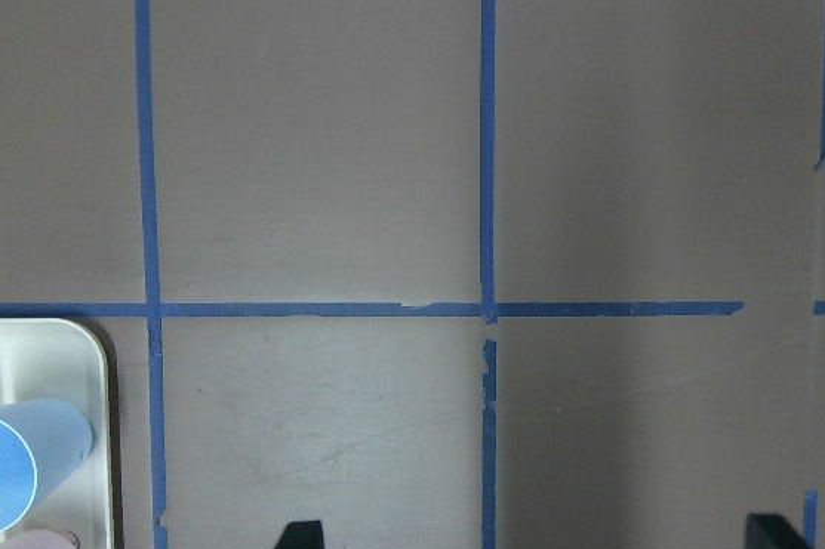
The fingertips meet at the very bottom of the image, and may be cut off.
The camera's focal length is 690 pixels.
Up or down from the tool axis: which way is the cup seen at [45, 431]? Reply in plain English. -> For pointing at the cup seen at [45, 431], the required vertical shift in the end effector's frame is down.
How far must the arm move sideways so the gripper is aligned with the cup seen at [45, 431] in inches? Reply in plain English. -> Taken left-right from the claw, the cup seen at [45, 431] is located 11.5 inches to the left.
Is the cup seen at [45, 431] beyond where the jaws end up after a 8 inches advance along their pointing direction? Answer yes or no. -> Yes
